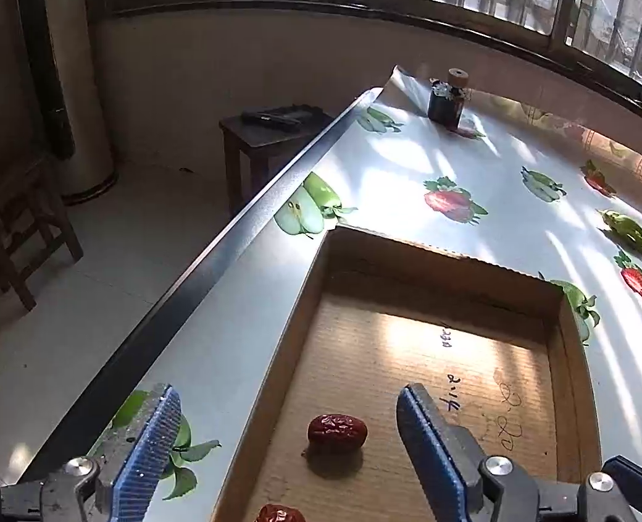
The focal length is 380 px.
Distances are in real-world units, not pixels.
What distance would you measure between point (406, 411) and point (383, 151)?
1.332ft

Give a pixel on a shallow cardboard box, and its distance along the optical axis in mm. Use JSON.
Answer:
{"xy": [566, 360], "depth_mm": 230}

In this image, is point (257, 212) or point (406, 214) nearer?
point (257, 212)

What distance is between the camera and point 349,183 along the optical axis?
0.39 meters

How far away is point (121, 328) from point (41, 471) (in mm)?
1043

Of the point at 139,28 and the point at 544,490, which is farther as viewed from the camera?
the point at 139,28

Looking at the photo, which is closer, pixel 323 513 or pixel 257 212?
pixel 323 513

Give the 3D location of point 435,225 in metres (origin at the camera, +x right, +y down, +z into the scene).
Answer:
(0.112, -0.035, 0.360)

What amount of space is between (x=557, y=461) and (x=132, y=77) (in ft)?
6.13

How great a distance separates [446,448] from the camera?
0.08m

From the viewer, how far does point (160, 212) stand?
152.0 cm

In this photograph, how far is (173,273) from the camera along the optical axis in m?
1.27

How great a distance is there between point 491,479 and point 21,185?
55.20 inches

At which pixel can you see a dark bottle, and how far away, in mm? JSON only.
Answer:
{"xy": [449, 97], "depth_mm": 536}

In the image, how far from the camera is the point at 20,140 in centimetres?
122.6

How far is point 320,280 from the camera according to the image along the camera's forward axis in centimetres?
26.9

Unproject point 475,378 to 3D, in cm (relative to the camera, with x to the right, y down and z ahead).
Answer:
(10.6, 7.7, 23.3)

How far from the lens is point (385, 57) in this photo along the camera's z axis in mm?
1118

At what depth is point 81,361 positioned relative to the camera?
3.155 ft
